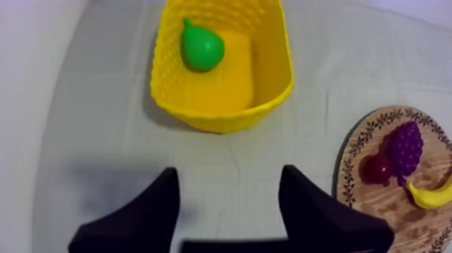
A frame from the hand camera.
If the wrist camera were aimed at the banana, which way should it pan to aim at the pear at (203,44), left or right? left
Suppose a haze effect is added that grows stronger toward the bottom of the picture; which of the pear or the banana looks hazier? the banana
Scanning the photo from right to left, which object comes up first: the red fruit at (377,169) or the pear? the red fruit
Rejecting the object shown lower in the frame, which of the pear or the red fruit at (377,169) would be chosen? the pear
